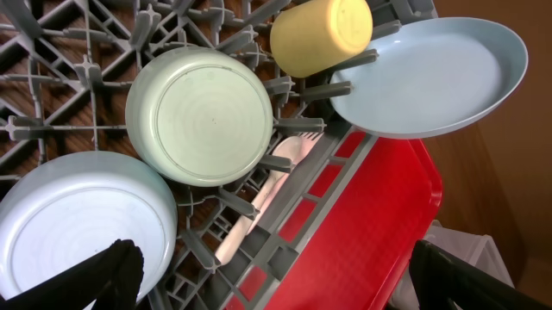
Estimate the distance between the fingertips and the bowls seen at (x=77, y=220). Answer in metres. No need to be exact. 0.14 m
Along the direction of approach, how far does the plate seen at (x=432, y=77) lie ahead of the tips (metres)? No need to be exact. 0.24 m
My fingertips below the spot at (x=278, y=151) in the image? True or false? true
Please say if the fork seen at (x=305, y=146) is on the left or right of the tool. right
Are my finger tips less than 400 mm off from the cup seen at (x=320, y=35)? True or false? true
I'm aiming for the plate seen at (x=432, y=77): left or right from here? right
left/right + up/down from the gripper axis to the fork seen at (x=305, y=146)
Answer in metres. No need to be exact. 0.03 m right, then 0.06 m down
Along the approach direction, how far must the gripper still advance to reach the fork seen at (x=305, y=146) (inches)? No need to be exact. 9 in
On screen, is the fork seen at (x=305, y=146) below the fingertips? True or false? false
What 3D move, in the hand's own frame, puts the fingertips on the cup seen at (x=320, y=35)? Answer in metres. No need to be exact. 0.04 m right, then 0.06 m up, then 0.20 m forward
